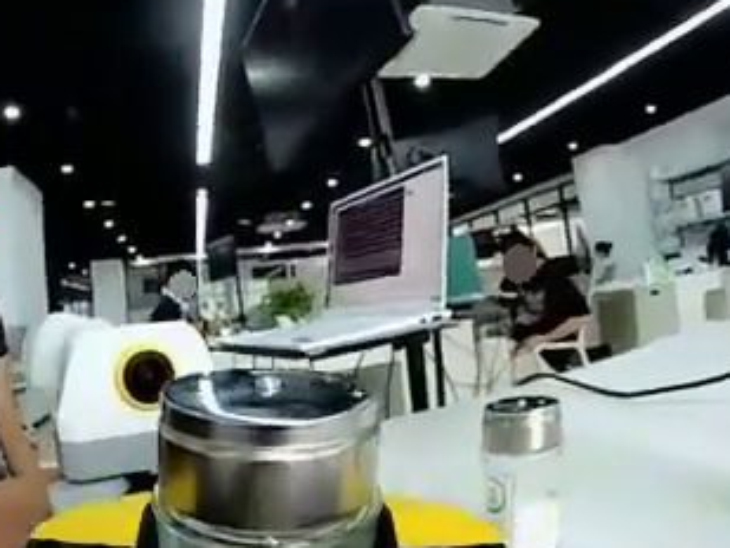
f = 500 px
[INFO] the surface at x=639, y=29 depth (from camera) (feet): 12.0
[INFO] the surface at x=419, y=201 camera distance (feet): 2.6
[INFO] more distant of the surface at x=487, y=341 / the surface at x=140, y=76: surface at x=140, y=76
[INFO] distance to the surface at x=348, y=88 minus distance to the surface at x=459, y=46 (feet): -7.8
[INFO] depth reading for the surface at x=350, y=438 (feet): 0.3
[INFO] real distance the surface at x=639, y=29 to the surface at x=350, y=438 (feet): 16.1
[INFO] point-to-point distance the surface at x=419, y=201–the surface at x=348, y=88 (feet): 0.7
